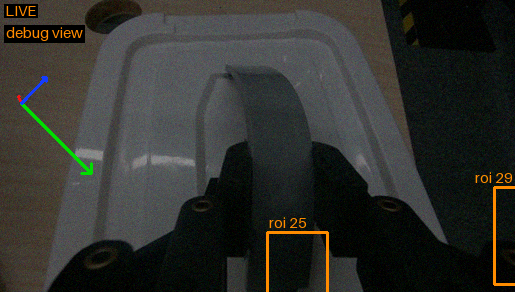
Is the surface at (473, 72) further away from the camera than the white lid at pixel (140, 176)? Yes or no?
yes

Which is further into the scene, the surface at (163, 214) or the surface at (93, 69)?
the surface at (93, 69)

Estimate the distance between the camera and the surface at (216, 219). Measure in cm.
about 6.5 centimetres

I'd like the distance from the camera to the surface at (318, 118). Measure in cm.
about 19.0 centimetres

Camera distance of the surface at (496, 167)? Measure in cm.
about 85.2 centimetres

